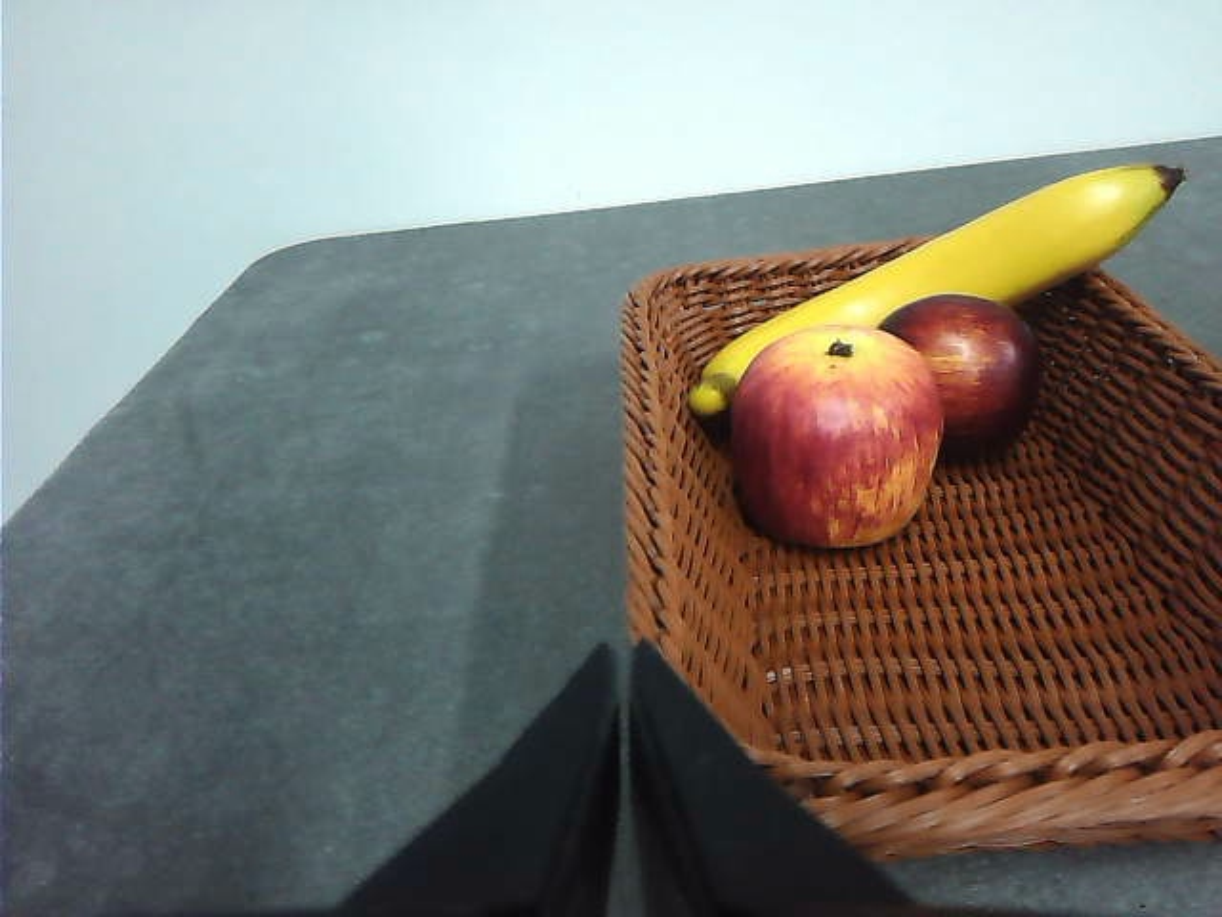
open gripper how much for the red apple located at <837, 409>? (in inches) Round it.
3 in

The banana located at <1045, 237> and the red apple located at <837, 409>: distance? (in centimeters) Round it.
14 cm

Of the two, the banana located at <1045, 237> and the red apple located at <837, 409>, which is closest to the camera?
The red apple

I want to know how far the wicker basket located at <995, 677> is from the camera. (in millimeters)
252 mm

